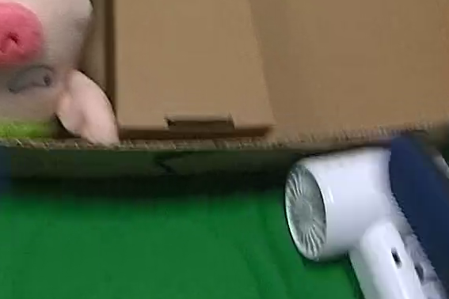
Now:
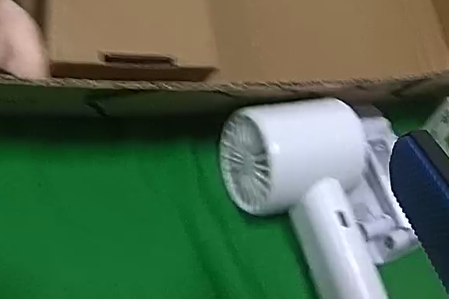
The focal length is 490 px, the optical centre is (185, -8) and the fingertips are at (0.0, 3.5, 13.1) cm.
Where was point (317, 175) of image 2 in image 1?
[372, 218]
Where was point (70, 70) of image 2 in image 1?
[139, 133]
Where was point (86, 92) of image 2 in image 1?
[154, 153]
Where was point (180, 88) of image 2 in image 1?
[241, 145]
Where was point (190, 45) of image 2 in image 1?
[247, 105]
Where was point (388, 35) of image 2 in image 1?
[442, 78]
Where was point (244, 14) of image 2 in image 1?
[301, 74]
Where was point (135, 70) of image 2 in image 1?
[197, 132]
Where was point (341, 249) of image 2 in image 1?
[395, 287]
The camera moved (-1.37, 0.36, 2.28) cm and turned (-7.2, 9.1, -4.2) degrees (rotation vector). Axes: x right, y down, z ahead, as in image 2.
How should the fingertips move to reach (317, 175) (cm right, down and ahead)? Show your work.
Same point in image 1: (372, 218)
Lens distortion: too large to triangulate
Depth ≈ 22.3 cm
Right of the camera ≈ 6.5 cm
Down from the camera ≈ 9.0 cm
From the fingertips = (right, down, depth) - fingertips = (6.5, 9.0, 22.3) - (0.0, 3.5, 13.1) = (6.5, 5.5, 9.2) cm
Between the fingers? no
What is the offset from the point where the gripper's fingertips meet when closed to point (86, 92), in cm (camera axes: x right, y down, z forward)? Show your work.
Same point in image 1: (154, 153)
Lens distortion: too large to triangulate
Depth ≈ 20.8 cm
Right of the camera ≈ -4.3 cm
Down from the camera ≈ 4.4 cm
From the fingertips = (right, down, depth) - fingertips = (-4.3, 4.4, 20.8) - (0.0, 3.5, 13.1) = (-4.3, 0.9, 7.7) cm
Between the fingers? no
